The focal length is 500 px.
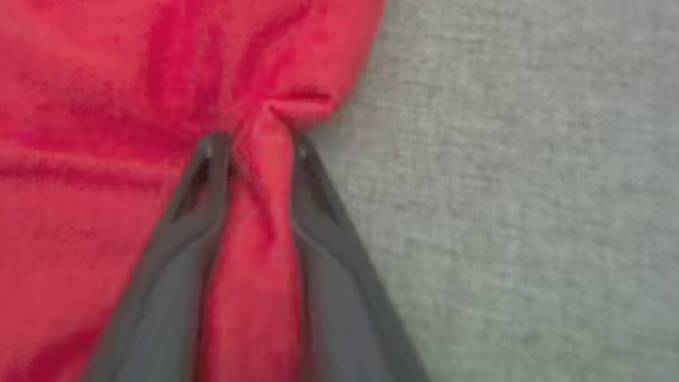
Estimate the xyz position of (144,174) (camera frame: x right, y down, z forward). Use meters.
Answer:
(-0.036, -0.003, 0.089)

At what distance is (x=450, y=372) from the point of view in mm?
84

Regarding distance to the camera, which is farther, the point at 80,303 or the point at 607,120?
the point at 607,120

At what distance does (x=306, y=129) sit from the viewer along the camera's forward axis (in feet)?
0.322

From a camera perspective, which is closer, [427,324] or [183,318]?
[183,318]

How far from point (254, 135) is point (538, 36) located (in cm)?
6.4

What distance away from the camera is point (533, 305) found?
0.287ft

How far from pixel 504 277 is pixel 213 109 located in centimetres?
5.9

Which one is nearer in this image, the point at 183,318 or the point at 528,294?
the point at 183,318

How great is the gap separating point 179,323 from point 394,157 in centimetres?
5.0

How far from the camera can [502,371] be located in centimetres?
8.4

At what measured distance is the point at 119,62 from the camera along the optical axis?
9.0cm

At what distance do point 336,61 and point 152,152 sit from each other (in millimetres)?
39

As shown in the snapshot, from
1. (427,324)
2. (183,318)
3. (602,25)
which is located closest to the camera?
(183,318)

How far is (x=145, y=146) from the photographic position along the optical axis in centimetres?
9.1

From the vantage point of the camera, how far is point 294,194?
0.086 m

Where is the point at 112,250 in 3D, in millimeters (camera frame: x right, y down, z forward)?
(-39, 11, 84)

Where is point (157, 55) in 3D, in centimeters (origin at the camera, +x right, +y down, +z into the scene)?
(-3.6, -2.6, 9.2)

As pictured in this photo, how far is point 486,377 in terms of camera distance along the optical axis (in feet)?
0.275

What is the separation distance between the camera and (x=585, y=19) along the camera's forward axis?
11.0cm

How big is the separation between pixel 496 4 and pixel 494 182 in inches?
1.72

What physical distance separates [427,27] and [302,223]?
5.6 cm

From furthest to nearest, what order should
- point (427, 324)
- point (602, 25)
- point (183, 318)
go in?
point (602, 25), point (427, 324), point (183, 318)
